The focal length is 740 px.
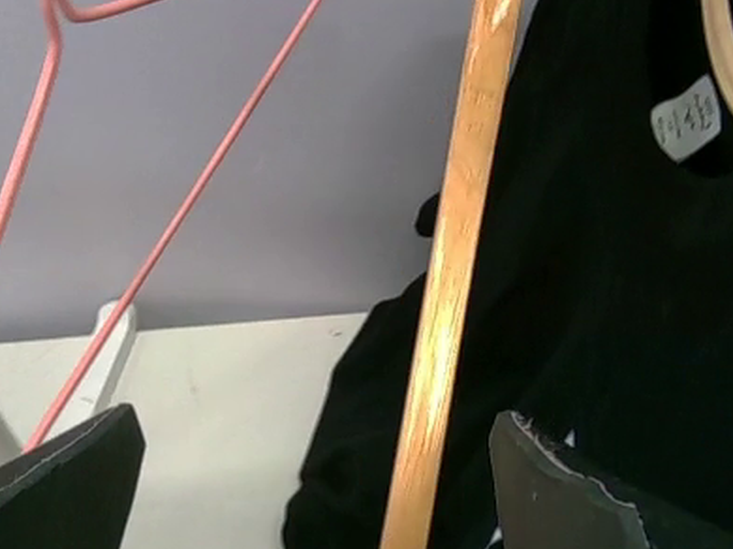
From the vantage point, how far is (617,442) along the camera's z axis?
0.249 m

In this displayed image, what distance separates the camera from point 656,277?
0.777 feet

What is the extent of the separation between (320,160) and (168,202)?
0.405 feet

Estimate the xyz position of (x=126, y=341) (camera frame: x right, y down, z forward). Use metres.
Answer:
(-0.208, 0.058, 0.630)

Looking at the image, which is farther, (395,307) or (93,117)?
(395,307)

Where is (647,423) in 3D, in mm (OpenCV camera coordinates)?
(88, 47, 230)

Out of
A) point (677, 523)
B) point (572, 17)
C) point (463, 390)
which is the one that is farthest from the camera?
point (463, 390)

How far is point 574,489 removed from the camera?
98mm

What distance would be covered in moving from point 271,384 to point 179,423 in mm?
83

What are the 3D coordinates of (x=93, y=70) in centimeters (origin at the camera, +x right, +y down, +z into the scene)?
(-17.7, -13.1, 48.4)

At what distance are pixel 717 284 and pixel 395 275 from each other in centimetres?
46.2

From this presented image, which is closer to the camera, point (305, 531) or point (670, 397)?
point (670, 397)

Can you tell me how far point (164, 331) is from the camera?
650mm

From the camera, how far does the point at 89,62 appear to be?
0.480m

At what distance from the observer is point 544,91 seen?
14.42 inches

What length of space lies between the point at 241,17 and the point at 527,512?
1.375ft

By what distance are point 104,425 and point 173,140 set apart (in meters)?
0.432

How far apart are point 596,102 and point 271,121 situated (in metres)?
0.276

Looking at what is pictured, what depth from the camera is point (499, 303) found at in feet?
1.353

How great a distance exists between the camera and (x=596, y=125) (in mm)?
306

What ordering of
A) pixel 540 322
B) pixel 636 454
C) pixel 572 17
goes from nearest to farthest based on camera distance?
pixel 636 454
pixel 572 17
pixel 540 322

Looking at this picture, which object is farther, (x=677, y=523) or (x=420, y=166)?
(x=420, y=166)

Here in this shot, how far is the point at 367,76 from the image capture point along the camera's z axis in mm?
509
